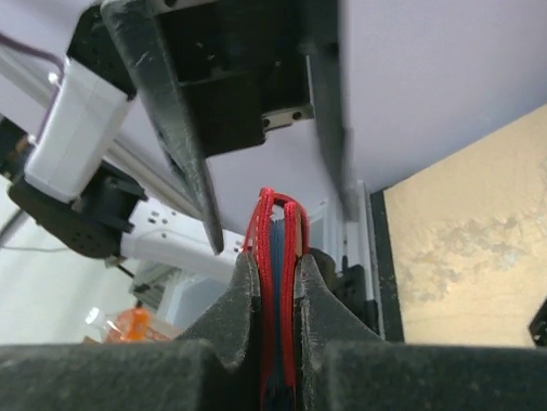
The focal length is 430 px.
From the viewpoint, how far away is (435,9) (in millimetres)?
579

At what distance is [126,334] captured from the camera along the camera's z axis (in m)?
0.723

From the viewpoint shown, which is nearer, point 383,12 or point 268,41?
point 268,41

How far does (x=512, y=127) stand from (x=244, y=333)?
0.670 m

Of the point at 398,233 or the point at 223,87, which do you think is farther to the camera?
the point at 398,233

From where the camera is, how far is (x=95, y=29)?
29.4 centimetres

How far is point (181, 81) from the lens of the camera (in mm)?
228

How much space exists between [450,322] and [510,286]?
8.0cm

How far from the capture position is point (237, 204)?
86.0cm

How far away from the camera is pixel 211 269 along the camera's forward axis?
1.667 ft

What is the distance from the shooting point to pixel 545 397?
3.1 centimetres

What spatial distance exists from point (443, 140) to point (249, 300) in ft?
2.253

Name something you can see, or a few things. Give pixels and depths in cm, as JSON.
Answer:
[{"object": "card holder", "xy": [267, 241], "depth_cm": 13.7}]

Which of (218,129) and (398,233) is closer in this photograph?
(218,129)

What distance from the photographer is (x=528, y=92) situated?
0.635 m

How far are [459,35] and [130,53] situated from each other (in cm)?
54.7

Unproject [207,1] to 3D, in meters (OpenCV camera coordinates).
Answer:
(-0.032, -0.100, 0.210)

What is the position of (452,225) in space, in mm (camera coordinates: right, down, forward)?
(251, 27, 589)
